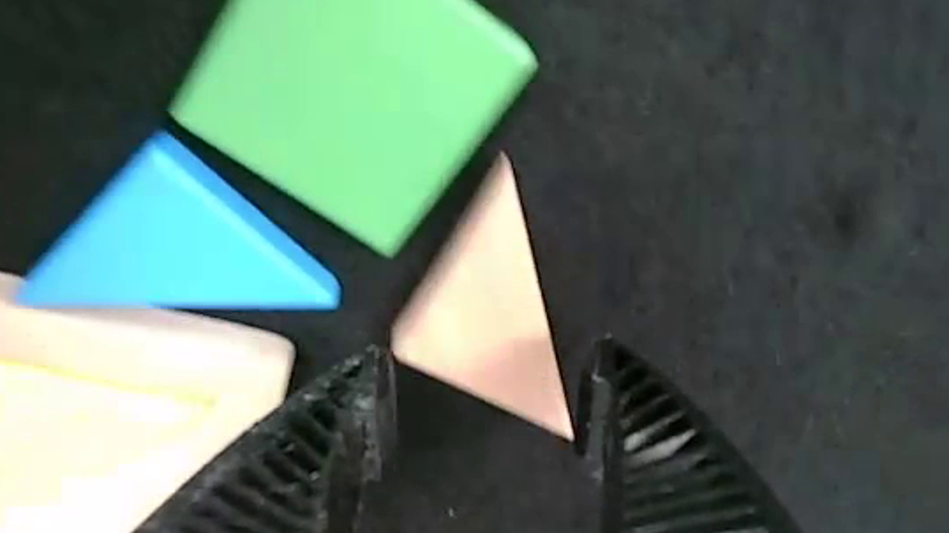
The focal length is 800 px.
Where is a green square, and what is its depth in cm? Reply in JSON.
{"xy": [353, 60], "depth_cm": 11.5}
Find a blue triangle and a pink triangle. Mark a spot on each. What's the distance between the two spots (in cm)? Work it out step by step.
Blue triangle: pixel (175, 237), depth: about 12.6 cm
Pink triangle: pixel (484, 320), depth: about 14.3 cm
Gap in the image plane: about 5.1 cm
Depth gap = 14.3 - 12.6 = 1.7 cm
Distance = sqrt(gap in the image plane^2 + depth gap^2) = sqrt(5.1^2 + 1.7^2) = 5.4 cm
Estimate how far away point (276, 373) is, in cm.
14.3
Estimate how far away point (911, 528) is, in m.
0.182
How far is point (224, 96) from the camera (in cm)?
11.6
